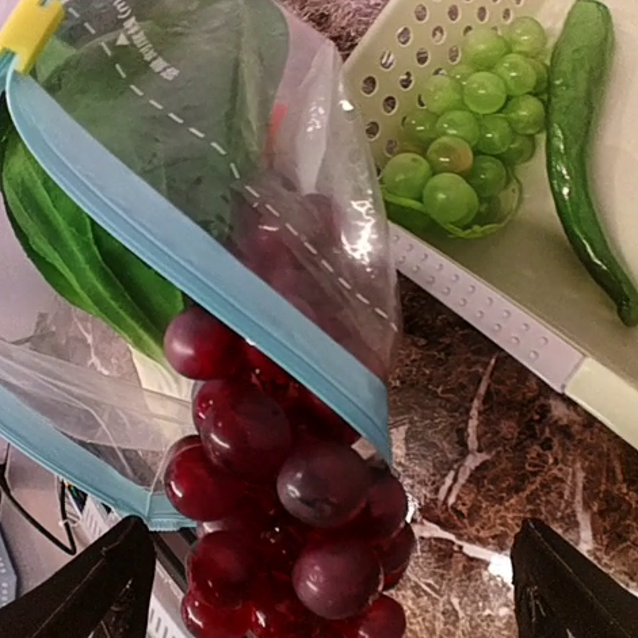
Aligning the claw with the green pepper at 580,68 in the gripper's frame takes 109 mm to the right and 114 mm up.
Counting only the direction the gripper points, the green pepper at 580,68 is ahead of the jaw tips by 134 mm.
